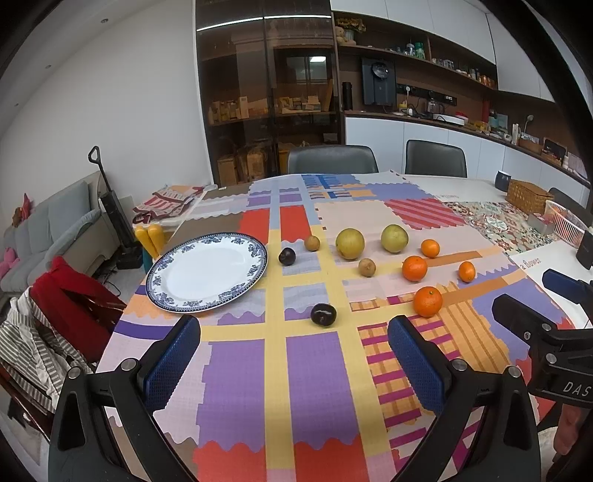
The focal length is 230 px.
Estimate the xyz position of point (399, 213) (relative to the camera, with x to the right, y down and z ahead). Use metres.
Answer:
(0.260, -0.097, 0.513)

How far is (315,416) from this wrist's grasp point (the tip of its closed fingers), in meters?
0.13

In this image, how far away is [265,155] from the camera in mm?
1403

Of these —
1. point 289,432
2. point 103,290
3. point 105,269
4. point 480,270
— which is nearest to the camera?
point 289,432

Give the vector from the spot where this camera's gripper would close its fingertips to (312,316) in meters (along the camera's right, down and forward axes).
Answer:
(0.022, 0.040, 0.130)

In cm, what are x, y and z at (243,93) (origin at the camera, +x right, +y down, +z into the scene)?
(-31.2, -98.7, 114.0)

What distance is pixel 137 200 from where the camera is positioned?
5.373 feet

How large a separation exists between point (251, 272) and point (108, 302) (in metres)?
0.38

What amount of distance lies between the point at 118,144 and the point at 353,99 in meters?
1.93

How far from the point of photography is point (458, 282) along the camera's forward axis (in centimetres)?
29.7

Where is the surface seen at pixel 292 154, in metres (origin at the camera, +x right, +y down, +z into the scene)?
(-0.005, -0.374, 0.816)

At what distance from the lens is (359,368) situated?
0.699 feet

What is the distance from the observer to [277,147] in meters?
1.30

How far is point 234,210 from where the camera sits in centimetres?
58.7

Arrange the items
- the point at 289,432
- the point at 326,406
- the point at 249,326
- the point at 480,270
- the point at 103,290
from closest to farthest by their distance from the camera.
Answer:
the point at 289,432, the point at 326,406, the point at 249,326, the point at 480,270, the point at 103,290

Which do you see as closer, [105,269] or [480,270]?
[480,270]

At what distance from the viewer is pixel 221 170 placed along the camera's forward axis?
4.560ft

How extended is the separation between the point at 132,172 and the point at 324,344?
6.705 feet

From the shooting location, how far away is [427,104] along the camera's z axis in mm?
1353

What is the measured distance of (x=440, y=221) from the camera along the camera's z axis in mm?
466

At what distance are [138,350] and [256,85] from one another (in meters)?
1.46

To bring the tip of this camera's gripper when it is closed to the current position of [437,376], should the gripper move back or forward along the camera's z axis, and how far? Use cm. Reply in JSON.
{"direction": "back", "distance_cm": 7.1}

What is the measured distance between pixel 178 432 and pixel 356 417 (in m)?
0.18

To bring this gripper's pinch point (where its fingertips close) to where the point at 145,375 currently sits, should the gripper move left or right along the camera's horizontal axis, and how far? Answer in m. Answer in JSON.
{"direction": "left", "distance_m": 0.052}

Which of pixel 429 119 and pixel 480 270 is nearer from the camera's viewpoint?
pixel 480 270

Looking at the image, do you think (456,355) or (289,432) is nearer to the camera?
(289,432)

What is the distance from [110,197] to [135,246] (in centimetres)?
51.1
